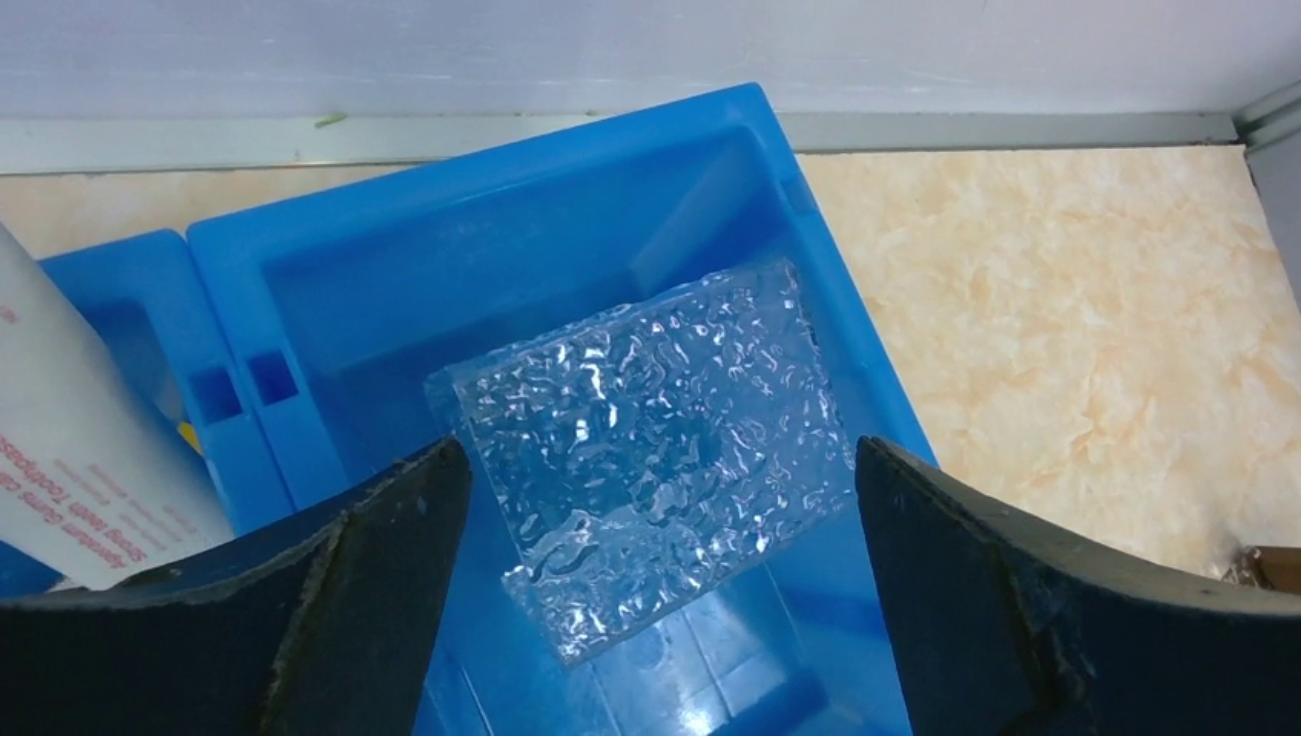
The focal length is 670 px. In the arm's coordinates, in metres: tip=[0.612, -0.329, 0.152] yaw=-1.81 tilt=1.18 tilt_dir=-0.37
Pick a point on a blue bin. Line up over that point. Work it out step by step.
Blue bin: at (128, 279)
Spot straight below the gripper: (639, 464)
Gap right in the image ≈ -0.111 m
Gap up in the image ≈ 0.030 m
Image right, in the arm's axes = (cos(yaw), sin(yaw)) = (cos(-1.81), sin(-1.81)) = (-0.237, -0.972)
Image up, in the arm's axes = (-sin(yaw), cos(yaw)) = (0.972, -0.237)
Move = gap right * image right + gap up * image up = -0.111 * (-0.237, -0.972) + 0.030 * (0.972, -0.237) = (0.055, 0.101) m
New position = tip + move = (0.612, -0.329) + (0.055, 0.101) = (0.667, -0.228) m
Length of the move = sqrt(0.055^2 + 0.101^2) = 0.115 m
Lined up before the move (within 0.02 m)? 0.115 >= 0.02, so no
